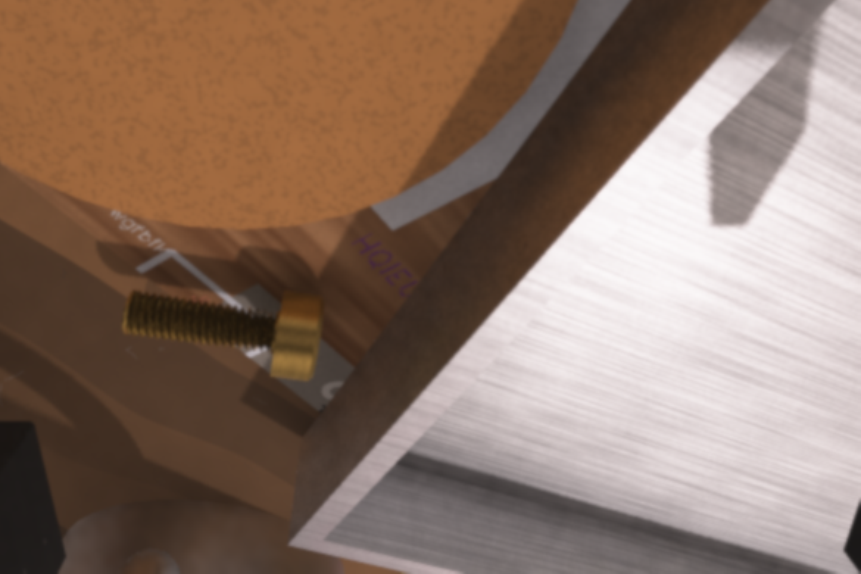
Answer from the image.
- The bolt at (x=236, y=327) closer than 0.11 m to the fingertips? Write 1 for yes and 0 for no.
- 1
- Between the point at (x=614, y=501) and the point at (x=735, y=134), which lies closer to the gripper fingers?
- I'd say the point at (x=735, y=134).
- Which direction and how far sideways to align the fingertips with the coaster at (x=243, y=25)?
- 0.028 m left, approximately.
